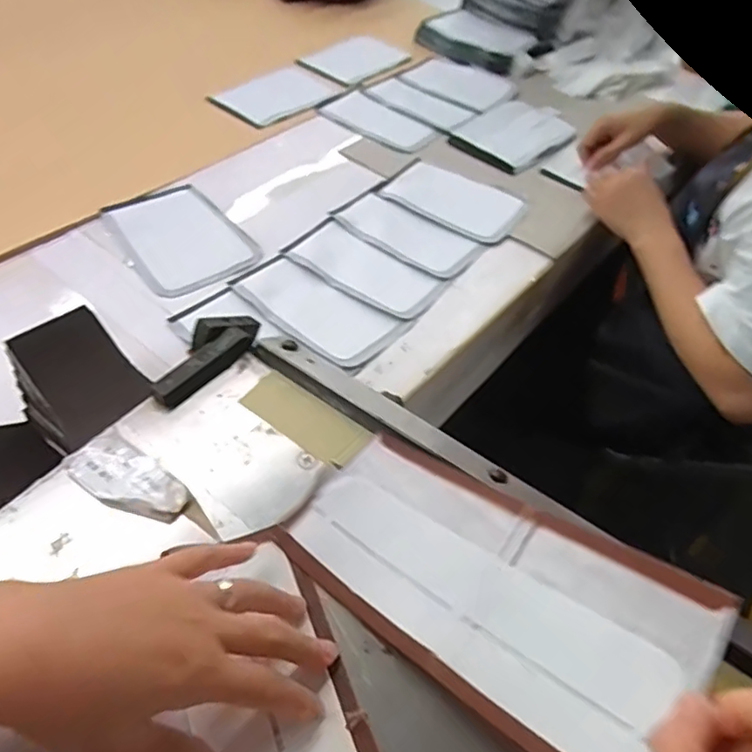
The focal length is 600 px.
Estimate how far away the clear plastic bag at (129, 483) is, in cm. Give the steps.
Endpoints: (81, 448), (179, 516)
Actual span ≈ 7.3 cm
Span in pixels = √((179 - 81)² + (516 - 448)²) = 119 px
Distance from the camera = focal length × actual span / span in pixels = 600 × 7.3 / 119 = 36.8 cm
